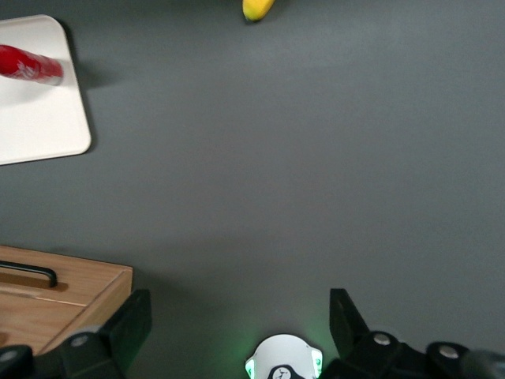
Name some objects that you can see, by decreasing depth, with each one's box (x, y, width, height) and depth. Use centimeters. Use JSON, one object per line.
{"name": "white tray", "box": [0, 15, 91, 150], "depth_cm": 61.9}
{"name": "wooden drawer box", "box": [0, 246, 133, 109], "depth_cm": 49.7}
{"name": "red soda can", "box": [0, 45, 63, 40], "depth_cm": 47.2}

